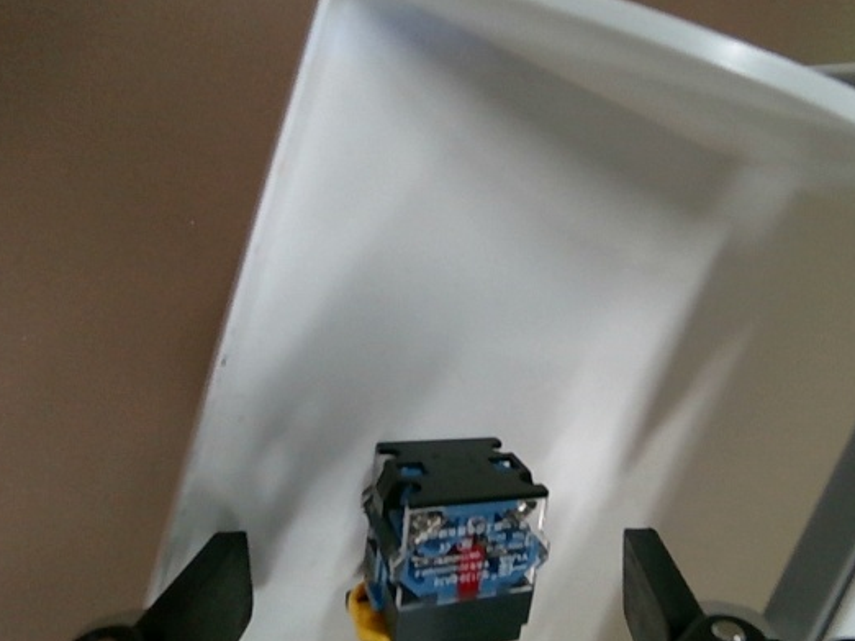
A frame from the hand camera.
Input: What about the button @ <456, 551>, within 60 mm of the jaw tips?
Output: yes
